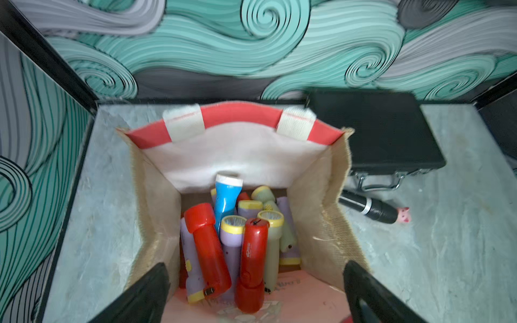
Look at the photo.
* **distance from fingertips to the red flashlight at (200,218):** 21.2 cm.
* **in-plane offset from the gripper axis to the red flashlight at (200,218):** 8.7 cm to the left, 11.2 cm down.
